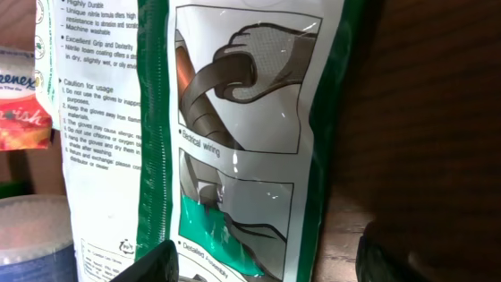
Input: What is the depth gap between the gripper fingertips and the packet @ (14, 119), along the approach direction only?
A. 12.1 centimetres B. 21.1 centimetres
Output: A.
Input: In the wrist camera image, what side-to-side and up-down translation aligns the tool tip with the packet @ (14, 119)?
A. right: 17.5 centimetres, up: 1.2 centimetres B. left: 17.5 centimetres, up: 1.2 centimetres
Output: B.
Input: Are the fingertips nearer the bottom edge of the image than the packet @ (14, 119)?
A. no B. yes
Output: B.
